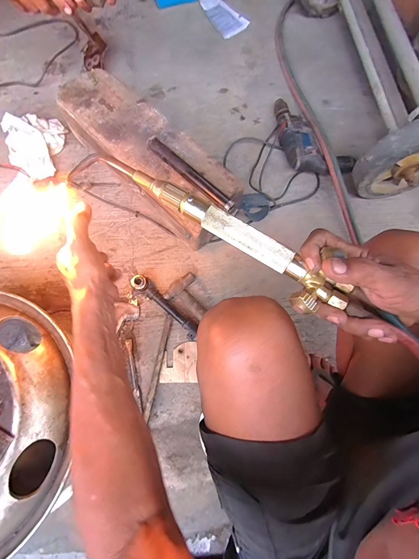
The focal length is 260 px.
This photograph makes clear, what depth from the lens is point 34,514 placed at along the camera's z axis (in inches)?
15.25

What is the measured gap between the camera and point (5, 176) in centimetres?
73.8

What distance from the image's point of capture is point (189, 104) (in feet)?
2.706

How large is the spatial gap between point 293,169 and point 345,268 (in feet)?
2.056

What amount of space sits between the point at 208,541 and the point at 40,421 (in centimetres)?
43.7

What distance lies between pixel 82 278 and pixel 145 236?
407 mm

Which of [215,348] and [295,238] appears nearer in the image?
[215,348]

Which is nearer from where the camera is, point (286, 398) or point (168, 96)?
point (286, 398)

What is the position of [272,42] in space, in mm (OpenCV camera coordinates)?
(214, -809, 891)

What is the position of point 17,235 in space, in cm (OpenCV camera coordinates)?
(-50.4, -11.7, 68.6)

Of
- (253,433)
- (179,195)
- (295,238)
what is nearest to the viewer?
(253,433)

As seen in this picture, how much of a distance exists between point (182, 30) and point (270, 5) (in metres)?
0.341

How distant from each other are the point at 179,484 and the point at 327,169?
839 millimetres

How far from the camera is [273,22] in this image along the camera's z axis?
912mm

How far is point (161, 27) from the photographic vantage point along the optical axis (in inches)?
35.41

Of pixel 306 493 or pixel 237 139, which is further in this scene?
pixel 237 139

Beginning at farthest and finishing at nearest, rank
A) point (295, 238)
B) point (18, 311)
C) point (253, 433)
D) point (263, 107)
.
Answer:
point (263, 107)
point (295, 238)
point (18, 311)
point (253, 433)

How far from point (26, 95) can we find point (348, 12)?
1.026m

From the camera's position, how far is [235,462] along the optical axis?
0.264m

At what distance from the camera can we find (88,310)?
0.296m

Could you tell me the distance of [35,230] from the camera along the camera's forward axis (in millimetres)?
686

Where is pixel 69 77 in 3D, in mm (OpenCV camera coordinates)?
(-449, -644, 834)

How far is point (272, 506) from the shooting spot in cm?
25.6
